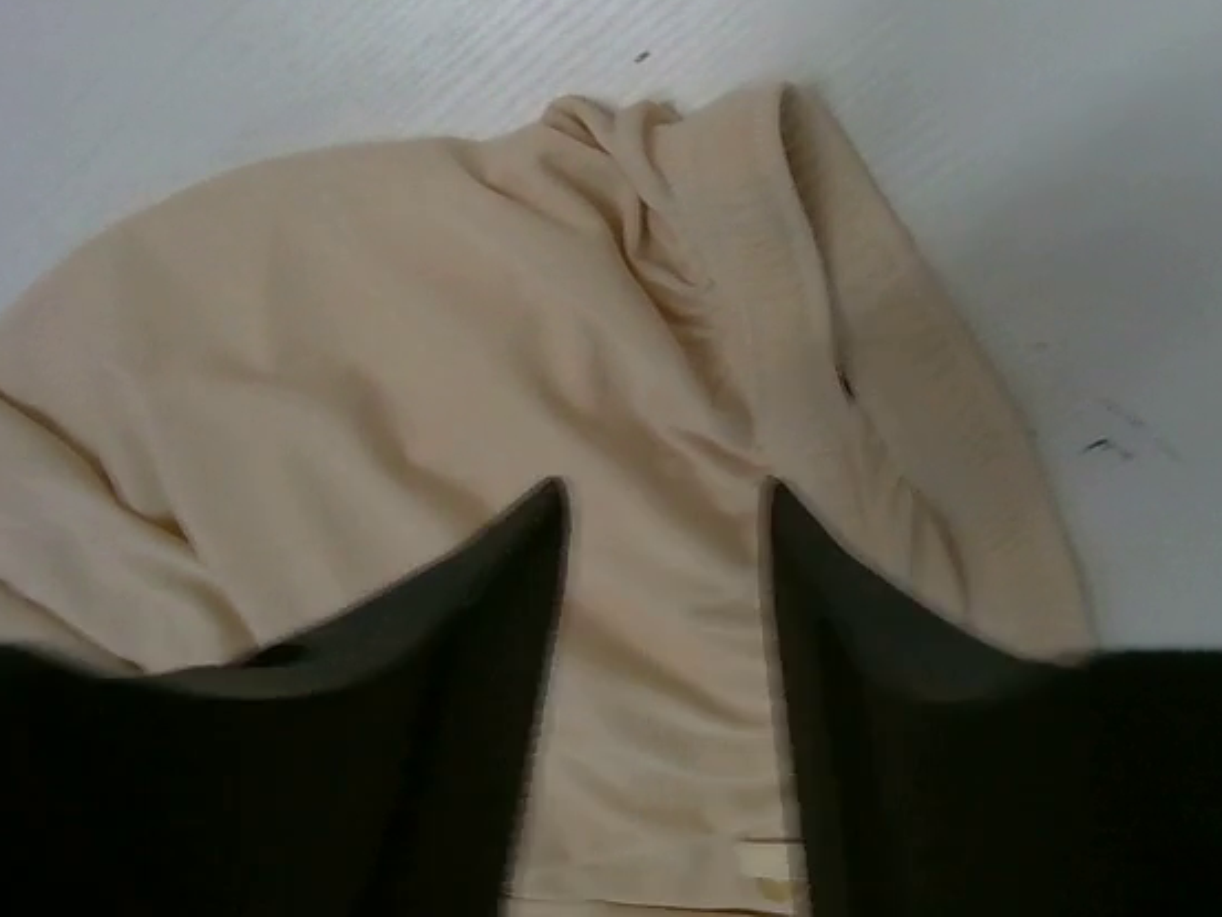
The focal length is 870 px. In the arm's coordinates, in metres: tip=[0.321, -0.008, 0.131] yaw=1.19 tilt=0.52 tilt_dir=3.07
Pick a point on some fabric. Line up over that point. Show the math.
Fabric: pixel (286, 385)
Going straight down, the gripper lands at: (750, 303)
Error right in the picture: about -0.159 m
Error up in the picture: about -0.037 m
Picture right, in the arm's axes = (cos(yaw), sin(yaw)) = (cos(1.19), sin(1.19)) = (0.372, 0.928)
Picture up, in the arm's axes = (-sin(yaw), cos(yaw)) = (-0.928, 0.372)
Move = error right * picture right + error up * picture up = -0.159 * (0.372, 0.928) + (-0.037) * (-0.928, 0.372) = (-0.025, -0.161) m
Target = tip + move = (0.321, -0.008) + (-0.025, -0.161) = (0.296, -0.169) m
Length of the move = sqrt((-0.025)^2 + (-0.161)^2) = 0.163 m
Lined up before the move (within 0.02 m)? 0.163 >= 0.02, so no
